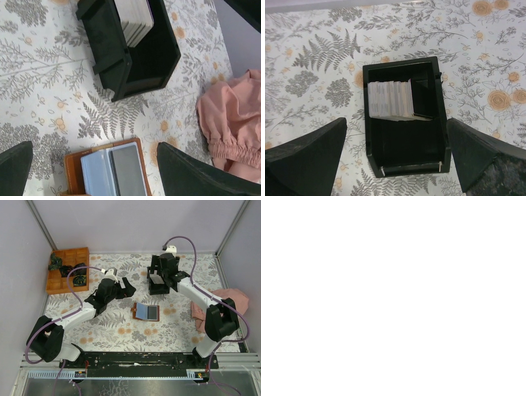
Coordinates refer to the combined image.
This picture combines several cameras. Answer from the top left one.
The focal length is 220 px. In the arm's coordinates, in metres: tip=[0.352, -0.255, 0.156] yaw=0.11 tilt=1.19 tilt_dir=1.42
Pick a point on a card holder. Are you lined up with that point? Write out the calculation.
Card holder: pixel (77, 176)
Spot straight below the gripper: (30, 156)
Error right in the picture ≈ 0.049 m
Error up in the picture ≈ -0.024 m
Picture right, in the arm's axes = (cos(yaw), sin(yaw)) = (cos(0.11), sin(0.11)) = (0.994, 0.110)
Picture up, in the arm's axes = (-sin(yaw), cos(yaw)) = (-0.110, 0.994)
Move = error right * picture right + error up * picture up = 0.049 * (0.994, 0.110) + (-0.024) * (-0.110, 0.994) = (0.051, -0.018) m
New position = tip + move = (0.352, -0.255) + (0.051, -0.018) = (0.403, -0.273) m
Length of the move = sqrt(0.051^2 + (-0.018)^2) = 0.054 m
Lined up (within 0.02 m)? 0.054 >= 0.02, so no
